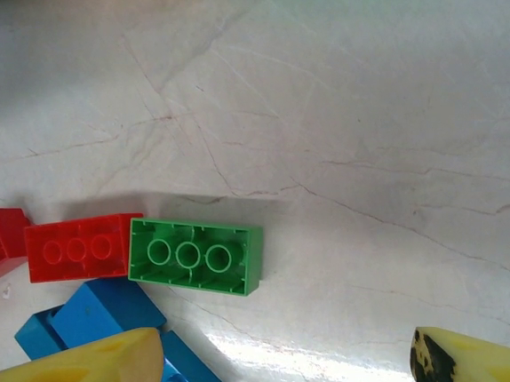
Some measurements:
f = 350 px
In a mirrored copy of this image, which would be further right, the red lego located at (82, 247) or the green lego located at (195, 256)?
the red lego
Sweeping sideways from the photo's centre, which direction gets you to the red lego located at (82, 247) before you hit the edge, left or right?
left
